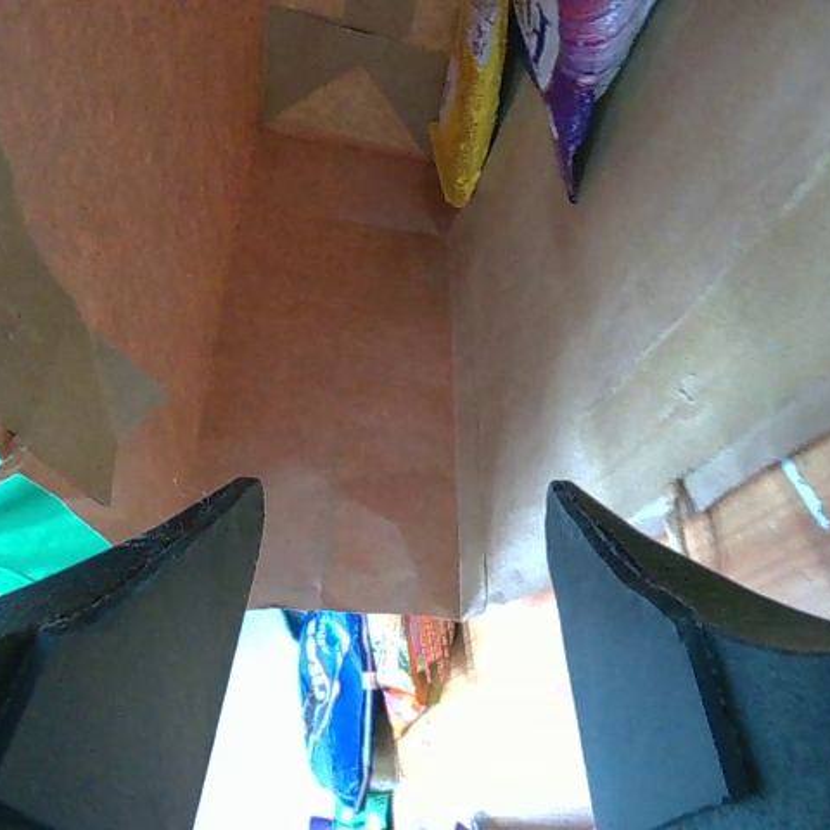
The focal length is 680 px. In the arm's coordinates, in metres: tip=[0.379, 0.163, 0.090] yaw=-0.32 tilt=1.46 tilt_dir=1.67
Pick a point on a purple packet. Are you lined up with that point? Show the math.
Purple packet: pixel (580, 42)
Going straight down, the gripper lands at: (703, 511)
Offset right in the picture ≈ -0.003 m
Offset up in the picture ≈ 0.142 m
Picture right, in the arm's axes = (cos(yaw), sin(yaw)) = (cos(-0.32), sin(-0.32)) = (0.949, -0.315)
Picture up, in the arm's axes = (-sin(yaw), cos(yaw)) = (0.315, 0.949)
Move = offset right · picture right + offset up · picture up = -0.003 · (0.949, -0.315) + 0.142 · (0.315, 0.949) = (0.042, 0.136) m
Goal = tip + move = (0.379, 0.163) + (0.042, 0.136) = (0.421, 0.299) m
Distance to move = √(0.042² + 0.136²) = 0.142 m
Lined up (within 0.02 m)? 0.142 ≥ 0.02, so no
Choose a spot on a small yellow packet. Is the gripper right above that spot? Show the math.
Small yellow packet: pixel (460, 134)
Going straight down, the gripper lands at: (703, 511)
Offset right in the picture ≈ -0.114 m
Offset up in the picture ≈ 0.193 m
Picture right, in the arm's axes = (cos(yaw), sin(yaw)) = (cos(-0.32), sin(-0.32)) = (0.949, -0.315)
Picture up, in the arm's axes = (-sin(yaw), cos(yaw)) = (0.315, 0.949)
Move = offset right · picture right + offset up · picture up = -0.114 · (0.949, -0.315) + 0.193 · (0.315, 0.949) = (-0.047, 0.219) m
Goal = tip + move = (0.379, 0.163) + (-0.047, 0.219) = (0.332, 0.382) m
Distance to move = √((-0.047)² + 0.219²) = 0.224 m
Lined up (within 0.02 m)? 0.224 ≥ 0.02, so no
